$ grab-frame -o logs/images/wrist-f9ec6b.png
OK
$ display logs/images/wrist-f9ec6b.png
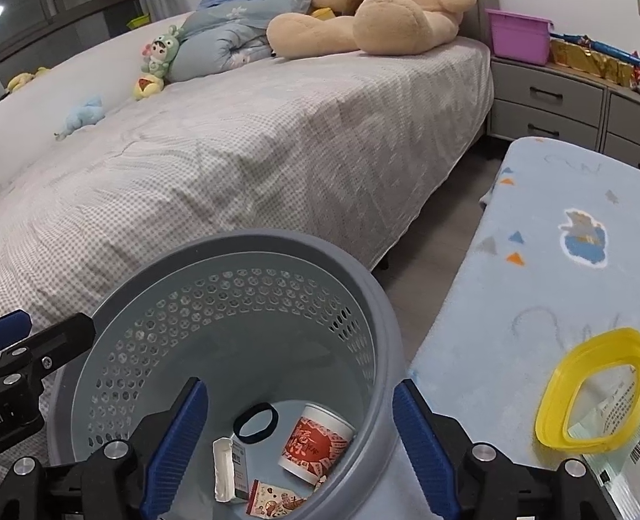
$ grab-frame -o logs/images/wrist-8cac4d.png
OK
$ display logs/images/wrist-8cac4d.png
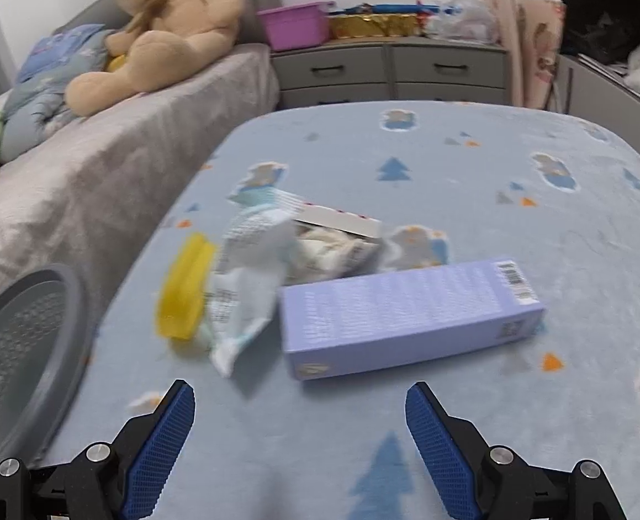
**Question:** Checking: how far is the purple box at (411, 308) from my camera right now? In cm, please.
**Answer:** 17.0 centimetres

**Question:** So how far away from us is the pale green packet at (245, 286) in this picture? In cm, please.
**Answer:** 18.7 centimetres

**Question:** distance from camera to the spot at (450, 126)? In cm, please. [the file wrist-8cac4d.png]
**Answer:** 42.3 centimetres

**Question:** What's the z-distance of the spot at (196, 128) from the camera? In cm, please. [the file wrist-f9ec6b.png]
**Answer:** 45.2 centimetres

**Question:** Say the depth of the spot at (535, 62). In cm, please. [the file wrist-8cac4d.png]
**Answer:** 100.1 centimetres

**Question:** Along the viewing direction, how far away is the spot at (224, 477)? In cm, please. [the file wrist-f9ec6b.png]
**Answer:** 33.1 centimetres

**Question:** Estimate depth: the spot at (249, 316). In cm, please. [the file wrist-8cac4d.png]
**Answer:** 18.6 centimetres

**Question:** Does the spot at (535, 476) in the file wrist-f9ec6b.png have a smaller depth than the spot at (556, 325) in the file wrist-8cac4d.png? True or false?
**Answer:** true

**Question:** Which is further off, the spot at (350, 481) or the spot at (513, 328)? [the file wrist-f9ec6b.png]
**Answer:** the spot at (513, 328)

